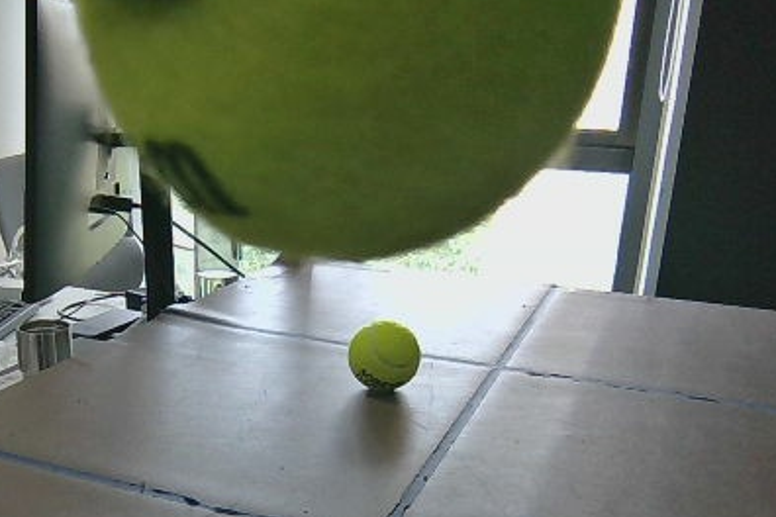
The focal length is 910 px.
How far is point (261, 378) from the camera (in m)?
0.894
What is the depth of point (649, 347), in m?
1.016
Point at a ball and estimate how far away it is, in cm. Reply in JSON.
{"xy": [347, 57], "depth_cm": 11.3}
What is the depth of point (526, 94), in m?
0.119
